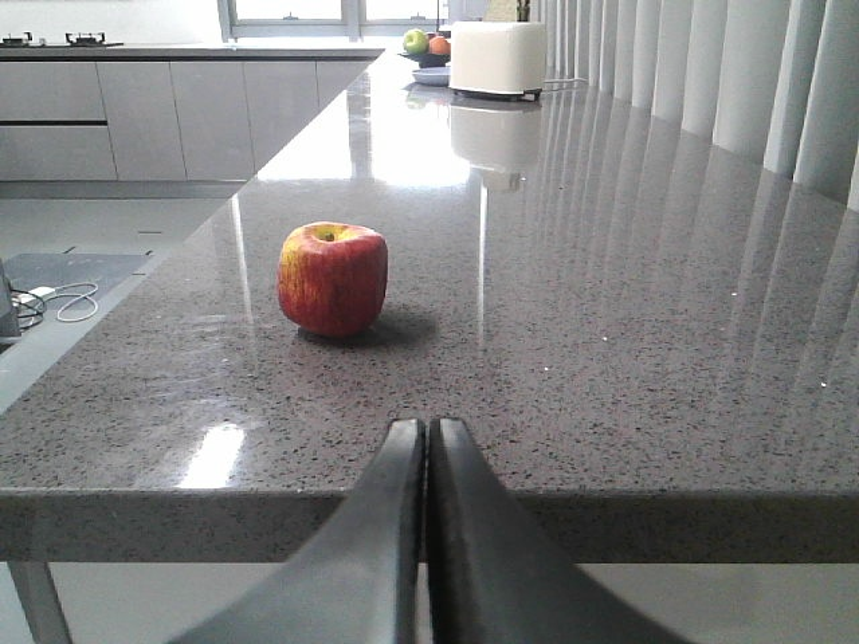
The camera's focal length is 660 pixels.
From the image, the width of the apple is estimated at 6.7 cm.
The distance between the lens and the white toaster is 150.2 cm.
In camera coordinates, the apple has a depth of 39.2 cm.
